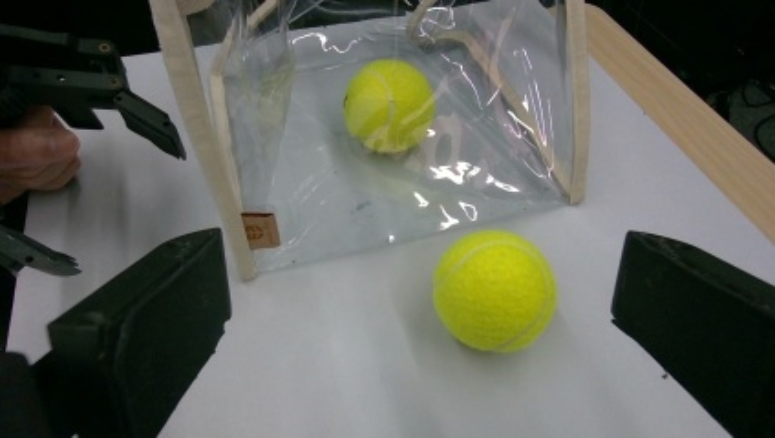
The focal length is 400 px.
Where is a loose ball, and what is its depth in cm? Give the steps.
Position in the image: (494, 291)
Endpoints: (432, 292), (556, 292)
Apparent span = 556 - 432 = 124 px
Physical span ≈ 6.4 cm
Distance = focal length × physical span / apparent span = 400 × 6.4 / 124 = 20.6 cm
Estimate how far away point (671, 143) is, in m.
0.338
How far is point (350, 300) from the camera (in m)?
0.252
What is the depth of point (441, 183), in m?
0.304
